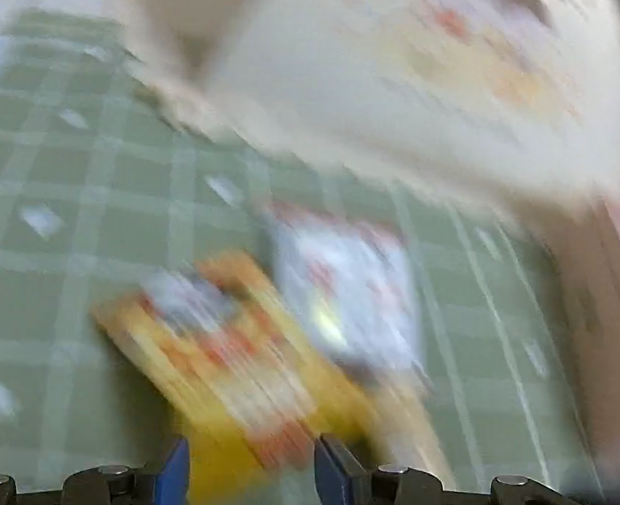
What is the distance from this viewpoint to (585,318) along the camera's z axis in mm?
334

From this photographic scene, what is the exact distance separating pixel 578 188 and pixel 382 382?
0.900 feet

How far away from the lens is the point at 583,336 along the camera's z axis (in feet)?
1.080

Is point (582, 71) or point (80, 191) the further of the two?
point (582, 71)

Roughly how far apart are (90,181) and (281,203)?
112 mm

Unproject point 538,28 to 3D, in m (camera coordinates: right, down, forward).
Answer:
(0.183, -0.180, 0.382)

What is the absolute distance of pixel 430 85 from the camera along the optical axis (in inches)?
14.99

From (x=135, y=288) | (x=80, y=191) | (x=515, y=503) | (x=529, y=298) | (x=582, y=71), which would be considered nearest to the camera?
(x=515, y=503)

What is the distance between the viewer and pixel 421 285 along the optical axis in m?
0.318

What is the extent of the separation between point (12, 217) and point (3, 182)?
1.16 inches

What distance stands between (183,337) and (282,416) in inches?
1.98

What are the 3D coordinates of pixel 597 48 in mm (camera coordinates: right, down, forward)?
(243, -175, 391)

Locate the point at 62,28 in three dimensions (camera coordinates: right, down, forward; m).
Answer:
(-0.201, -0.195, 0.400)

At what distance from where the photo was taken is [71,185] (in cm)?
27.4

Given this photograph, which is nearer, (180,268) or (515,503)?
(515,503)

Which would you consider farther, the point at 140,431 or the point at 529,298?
the point at 529,298

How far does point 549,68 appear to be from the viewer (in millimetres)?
388

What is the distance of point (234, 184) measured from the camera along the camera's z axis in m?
0.321

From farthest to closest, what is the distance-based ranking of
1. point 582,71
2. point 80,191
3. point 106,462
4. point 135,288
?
1. point 582,71
2. point 80,191
3. point 135,288
4. point 106,462

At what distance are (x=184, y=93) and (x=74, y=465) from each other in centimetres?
26.4

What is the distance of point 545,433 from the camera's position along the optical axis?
274mm

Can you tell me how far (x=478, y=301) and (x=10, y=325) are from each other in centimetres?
26.2

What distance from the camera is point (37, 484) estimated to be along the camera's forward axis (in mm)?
166
